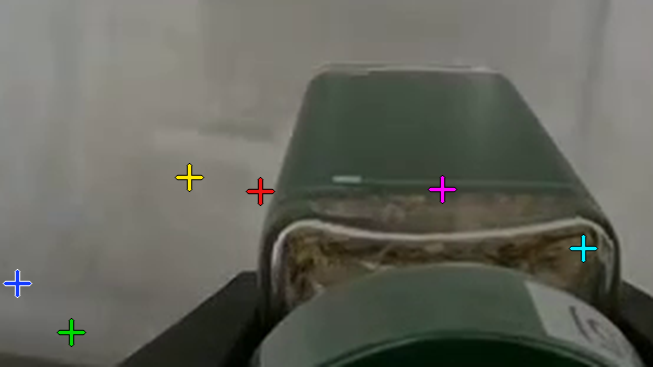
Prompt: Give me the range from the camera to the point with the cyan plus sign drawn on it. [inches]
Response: 3.3 in.

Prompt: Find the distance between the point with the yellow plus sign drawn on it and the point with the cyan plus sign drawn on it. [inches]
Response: 6.4 in.

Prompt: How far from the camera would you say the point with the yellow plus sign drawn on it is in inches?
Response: 9.0 in.

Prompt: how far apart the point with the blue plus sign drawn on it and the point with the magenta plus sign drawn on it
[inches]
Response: 7.6 in.

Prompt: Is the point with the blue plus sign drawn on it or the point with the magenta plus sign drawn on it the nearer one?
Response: The point with the magenta plus sign drawn on it.

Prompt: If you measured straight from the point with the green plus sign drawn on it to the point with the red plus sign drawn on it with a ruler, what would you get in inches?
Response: 3.1 in.

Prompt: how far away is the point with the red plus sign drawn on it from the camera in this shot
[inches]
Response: 9.1 in.

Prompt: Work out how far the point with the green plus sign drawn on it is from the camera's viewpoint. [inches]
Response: 9.7 in.

